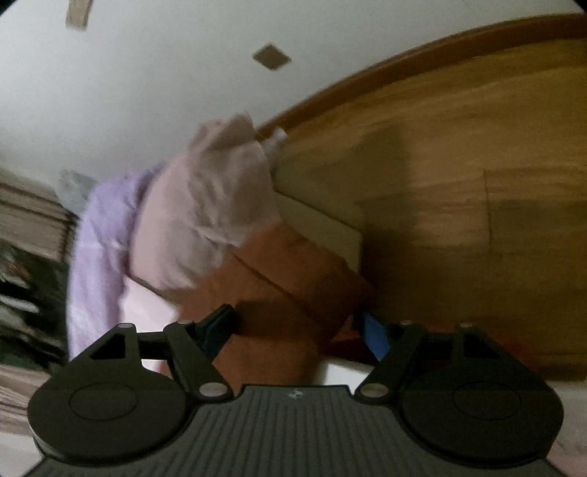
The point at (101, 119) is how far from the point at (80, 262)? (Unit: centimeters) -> 90.0 centimeters or so.
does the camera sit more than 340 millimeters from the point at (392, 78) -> yes
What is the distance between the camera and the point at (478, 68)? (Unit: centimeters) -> It's 39.9 centimeters away.
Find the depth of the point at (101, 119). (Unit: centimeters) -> Approximately 104.2 centimeters.
